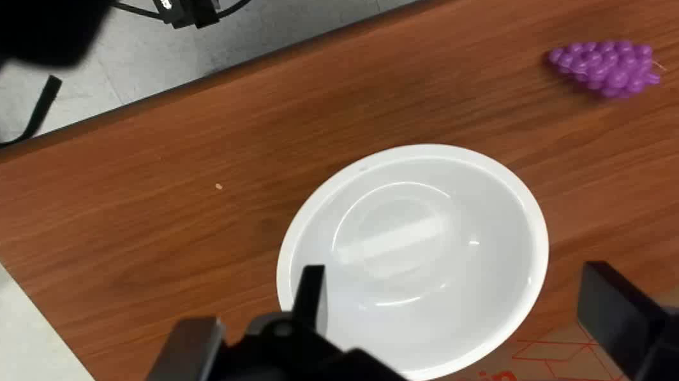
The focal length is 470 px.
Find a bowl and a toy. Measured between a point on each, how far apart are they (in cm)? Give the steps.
Bowl: at (501, 264), depth ≈ 40.6 cm
Toy: at (607, 67), depth ≈ 35.7 cm
Difference in the image plane ≈ 16.8 cm
Depth difference = 40.6 - 35.7 = 4.9 cm
Total distance = sqrt(difference in the image plane^2 + depth difference^2) = sqrt(16.8^2 + 4.9^2) = 17.5 cm
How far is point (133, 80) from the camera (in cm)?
107.2
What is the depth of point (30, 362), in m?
1.388
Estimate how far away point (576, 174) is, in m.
0.428
